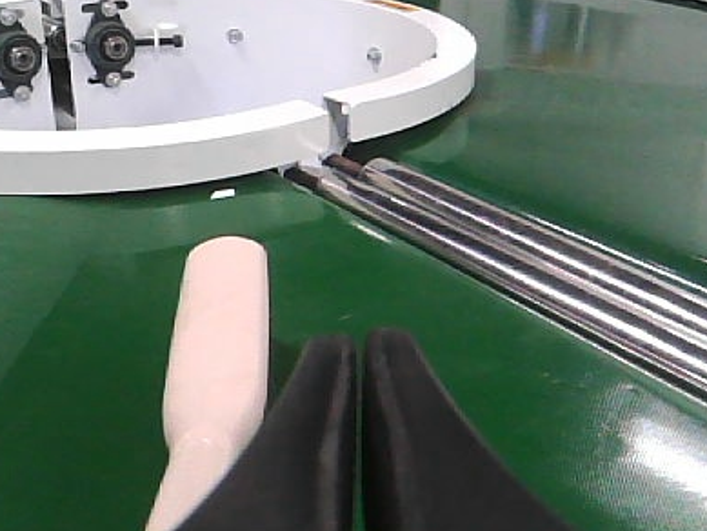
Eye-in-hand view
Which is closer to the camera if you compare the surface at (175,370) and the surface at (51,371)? It's the surface at (175,370).
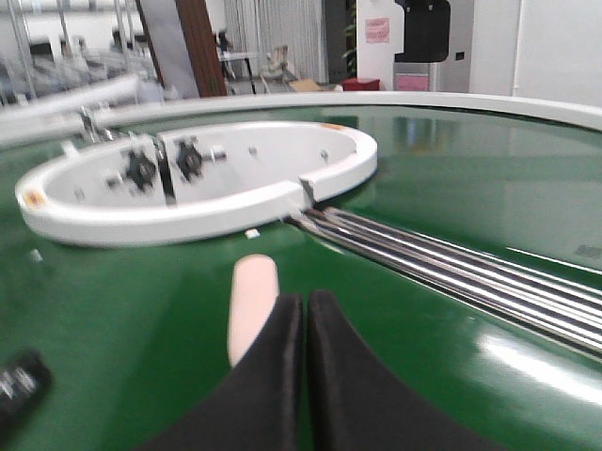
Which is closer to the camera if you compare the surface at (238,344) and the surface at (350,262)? It's the surface at (238,344).
